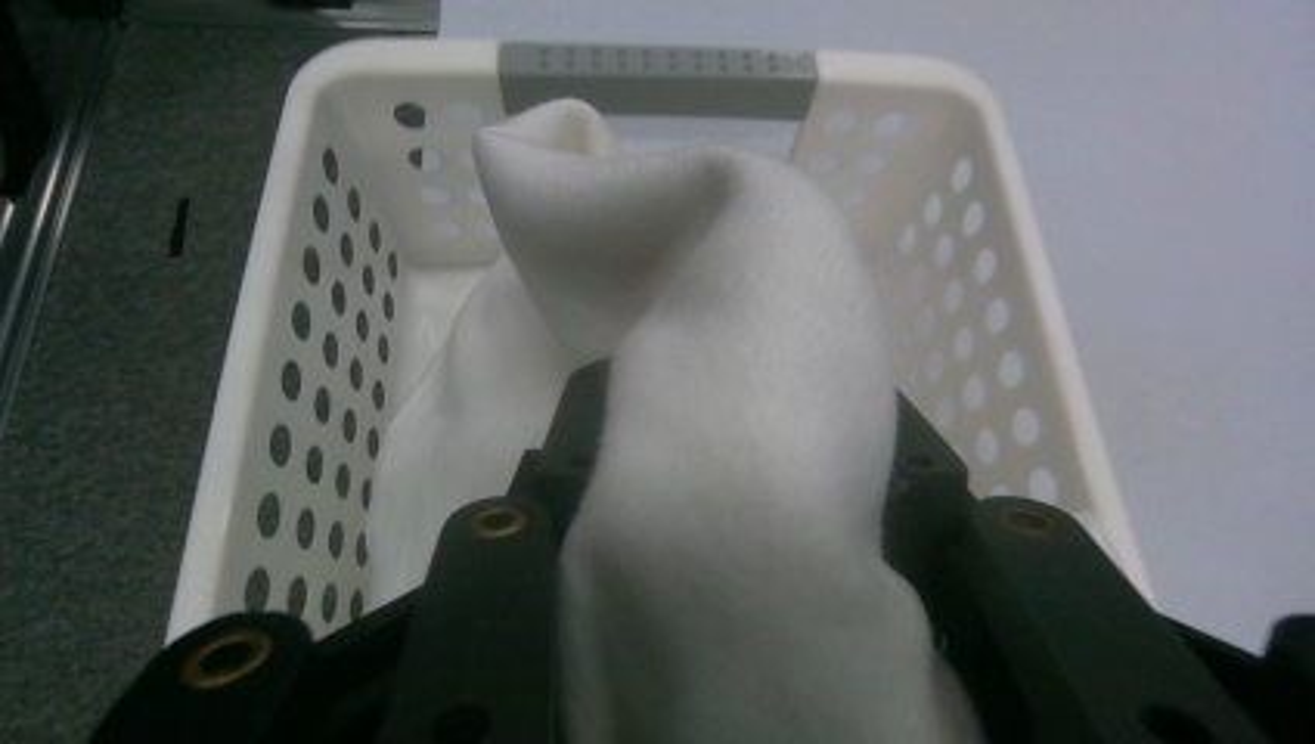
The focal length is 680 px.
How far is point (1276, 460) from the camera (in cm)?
22.9
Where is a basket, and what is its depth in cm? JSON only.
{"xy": [296, 389], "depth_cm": 14.1}
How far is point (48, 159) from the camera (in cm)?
94.2
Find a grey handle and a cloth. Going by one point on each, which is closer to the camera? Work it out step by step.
Grey handle: at (649, 69), depth ≈ 16.6 cm
Cloth: at (730, 358), depth ≈ 7.6 cm
Compare the depths: 7.6 < 16.6
Closer: cloth
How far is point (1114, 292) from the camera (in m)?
0.25
